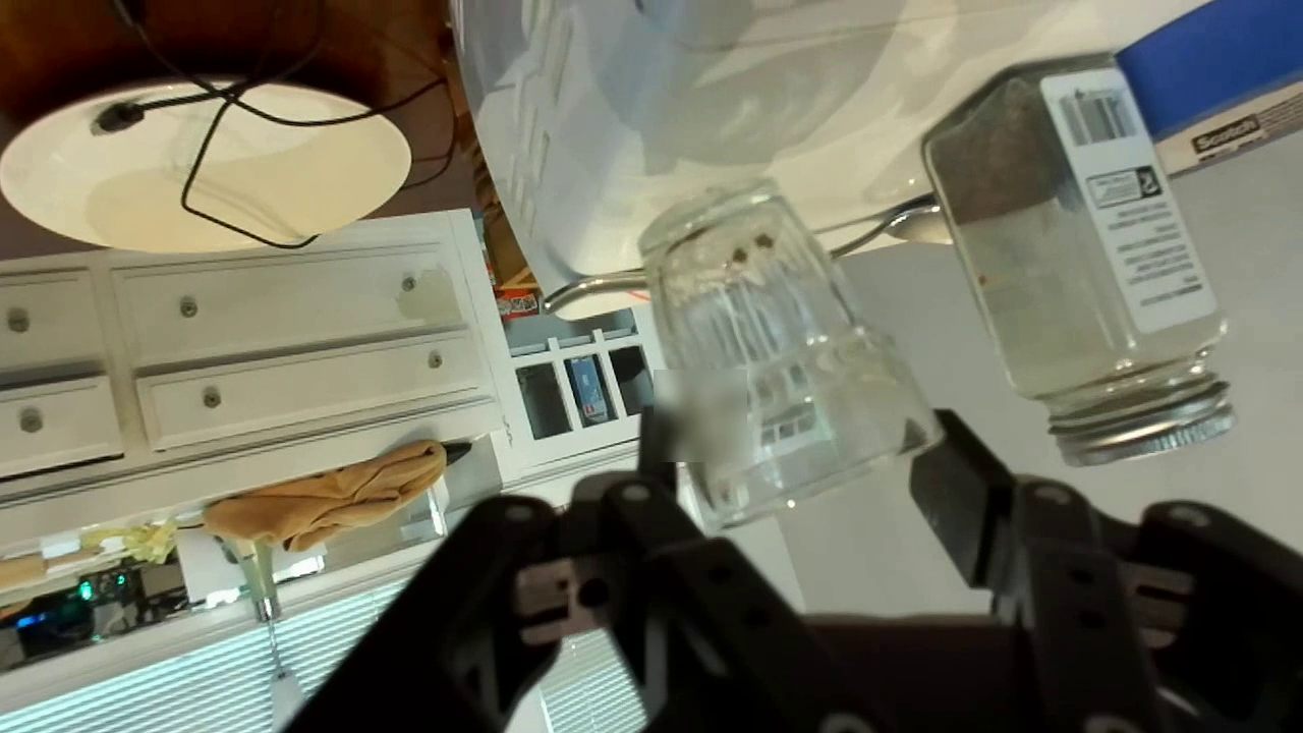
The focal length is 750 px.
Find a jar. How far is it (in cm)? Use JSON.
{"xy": [1059, 224], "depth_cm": 19.0}
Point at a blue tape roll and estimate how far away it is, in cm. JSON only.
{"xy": [1222, 63], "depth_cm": 19.2}
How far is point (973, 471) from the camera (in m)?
0.136
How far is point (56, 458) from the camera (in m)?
1.236
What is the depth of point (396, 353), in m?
1.599
